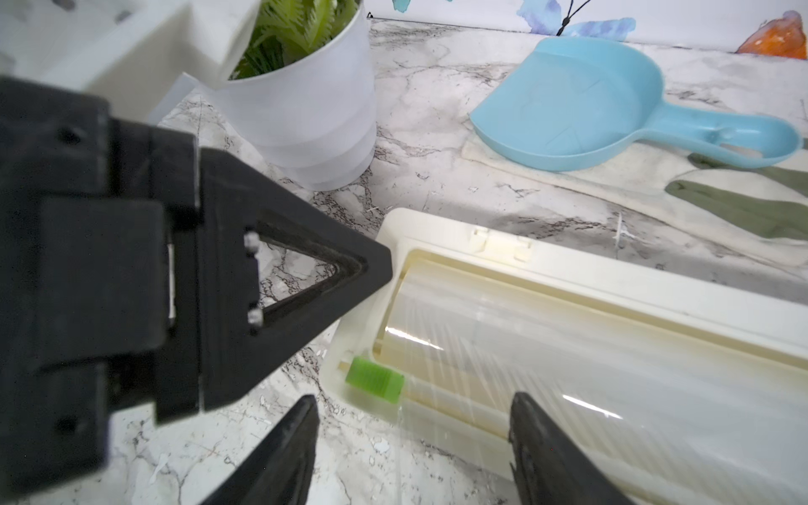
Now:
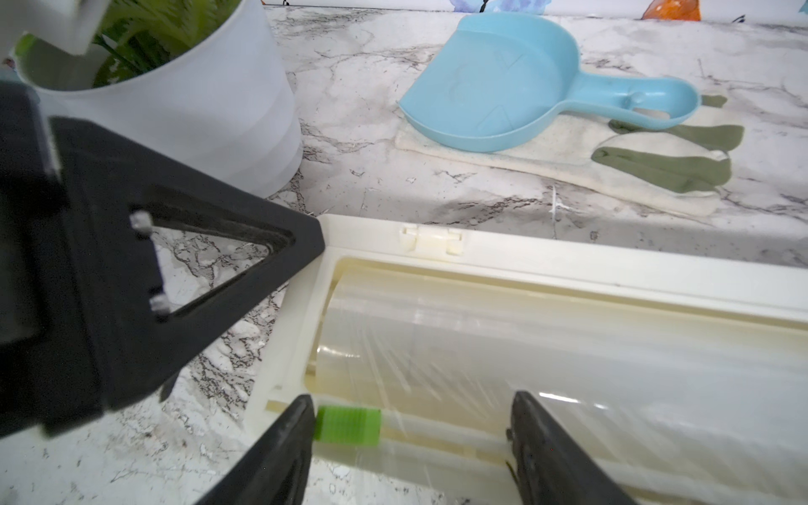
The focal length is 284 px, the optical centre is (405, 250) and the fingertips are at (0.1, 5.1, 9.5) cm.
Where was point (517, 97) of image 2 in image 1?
[590, 121]
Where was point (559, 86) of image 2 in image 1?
[637, 115]
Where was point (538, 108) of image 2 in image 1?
[613, 134]
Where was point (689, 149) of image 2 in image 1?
[781, 193]
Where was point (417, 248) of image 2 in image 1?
[485, 250]
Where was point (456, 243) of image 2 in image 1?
[524, 250]
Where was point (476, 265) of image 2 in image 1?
[546, 274]
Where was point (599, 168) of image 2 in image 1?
[672, 201]
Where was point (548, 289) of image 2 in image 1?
[616, 308]
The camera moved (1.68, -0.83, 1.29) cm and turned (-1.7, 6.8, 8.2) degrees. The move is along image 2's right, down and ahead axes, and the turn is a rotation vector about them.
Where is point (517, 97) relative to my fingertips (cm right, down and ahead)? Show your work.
Match in image 1: (590, 121)
Lens distortion: small, but non-square pixels can throw off triangulation
Depth ≈ 24.9 cm
Right of the camera ≈ 9.8 cm
Down from the camera ≈ -12.5 cm
Offset = (right, down, depth) − fingertips = (9.8, -12.5, 24.9) − (0.1, 5.1, 9.5) = (9.7, -17.6, 15.4) cm
Is that point where the fingertips would close? no
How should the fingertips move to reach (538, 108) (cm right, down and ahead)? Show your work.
Match in image 1: (613, 134)
Lens distortion: small, but non-square pixels can throw off triangulation
Depth ≈ 24.1 cm
Right of the camera ≈ 11.4 cm
Down from the camera ≈ -11.3 cm
Offset = (right, down, depth) − fingertips = (11.4, -11.3, 24.1) − (0.1, 5.1, 9.5) = (11.3, -16.4, 14.6) cm
Is that point where the fingertips would close? no
